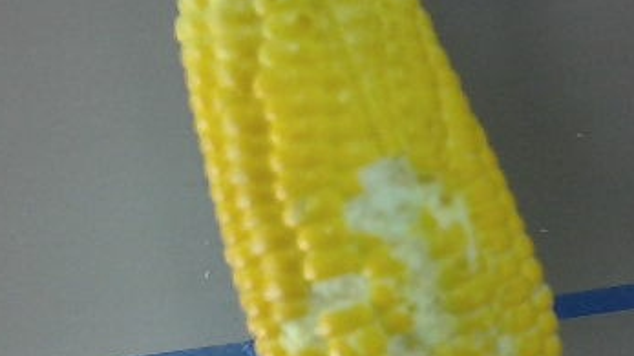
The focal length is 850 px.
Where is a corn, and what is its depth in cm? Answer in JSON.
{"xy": [397, 300], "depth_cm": 12.5}
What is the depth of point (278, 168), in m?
0.13
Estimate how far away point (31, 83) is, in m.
0.31
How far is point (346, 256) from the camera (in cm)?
12.6
